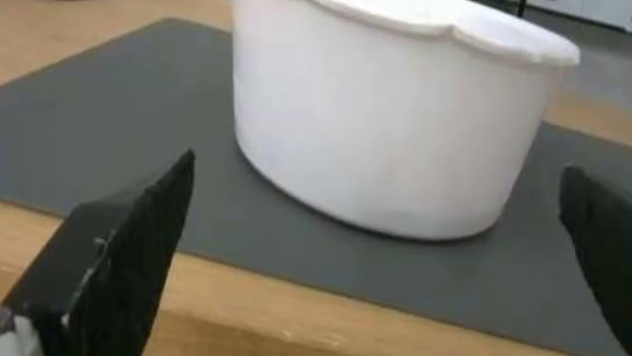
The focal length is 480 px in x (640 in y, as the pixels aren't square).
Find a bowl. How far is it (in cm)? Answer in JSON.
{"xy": [393, 120], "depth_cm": 23.8}
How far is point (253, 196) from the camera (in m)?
0.282
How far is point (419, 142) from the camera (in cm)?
24.4
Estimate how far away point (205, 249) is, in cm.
23.7
